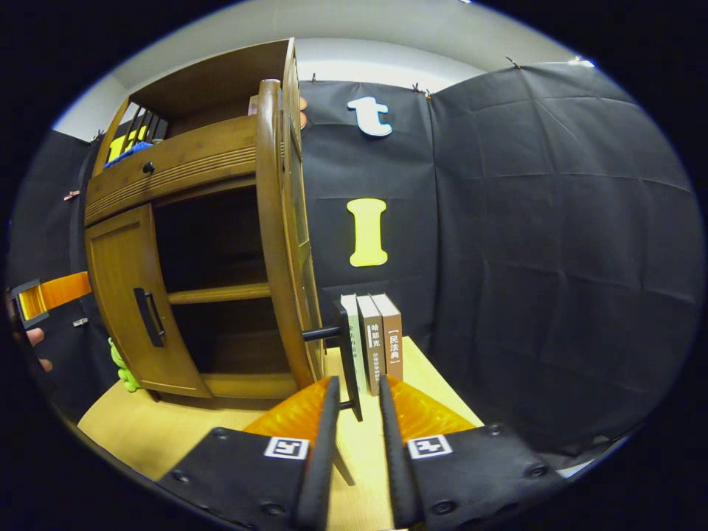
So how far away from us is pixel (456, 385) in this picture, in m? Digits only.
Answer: 1.054
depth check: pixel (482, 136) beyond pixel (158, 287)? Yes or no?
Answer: yes
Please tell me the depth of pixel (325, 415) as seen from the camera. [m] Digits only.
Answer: 0.087
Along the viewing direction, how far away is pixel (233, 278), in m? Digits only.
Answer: 0.584
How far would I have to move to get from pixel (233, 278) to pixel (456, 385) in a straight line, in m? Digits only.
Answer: 1.229
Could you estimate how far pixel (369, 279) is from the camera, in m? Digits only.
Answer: 1.093
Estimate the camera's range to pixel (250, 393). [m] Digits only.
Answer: 0.473
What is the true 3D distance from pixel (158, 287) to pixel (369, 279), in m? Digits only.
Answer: 0.874
